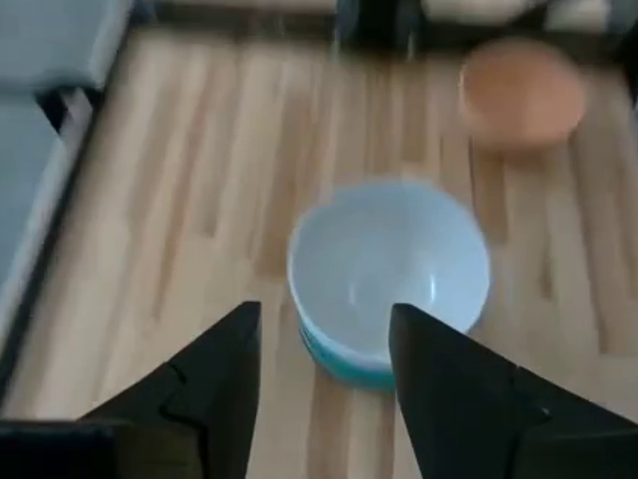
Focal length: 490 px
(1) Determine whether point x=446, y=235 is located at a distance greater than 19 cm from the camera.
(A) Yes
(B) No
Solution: A
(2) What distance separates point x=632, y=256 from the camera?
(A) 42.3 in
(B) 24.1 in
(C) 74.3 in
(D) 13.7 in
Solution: B
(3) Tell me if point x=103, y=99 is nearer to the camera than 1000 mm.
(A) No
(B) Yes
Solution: B
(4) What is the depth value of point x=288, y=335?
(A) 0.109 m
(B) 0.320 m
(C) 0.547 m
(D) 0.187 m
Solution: C
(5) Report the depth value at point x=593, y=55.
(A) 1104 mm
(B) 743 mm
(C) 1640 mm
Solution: B
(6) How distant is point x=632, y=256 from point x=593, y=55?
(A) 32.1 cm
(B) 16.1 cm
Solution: A
